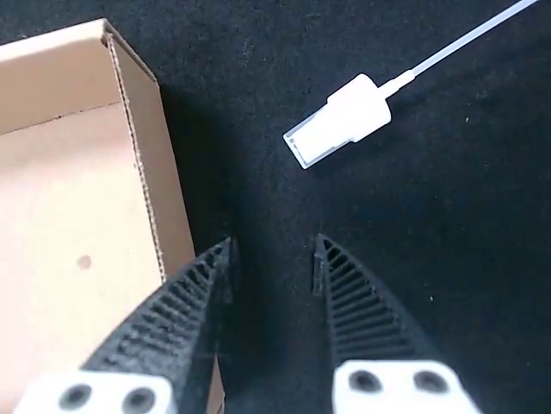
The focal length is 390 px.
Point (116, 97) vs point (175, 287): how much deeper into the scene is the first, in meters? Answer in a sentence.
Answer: It's 0.071 m deeper.
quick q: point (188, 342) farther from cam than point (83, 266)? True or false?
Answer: False.
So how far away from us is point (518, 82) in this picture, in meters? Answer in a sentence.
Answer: The camera is 0.175 m from point (518, 82).
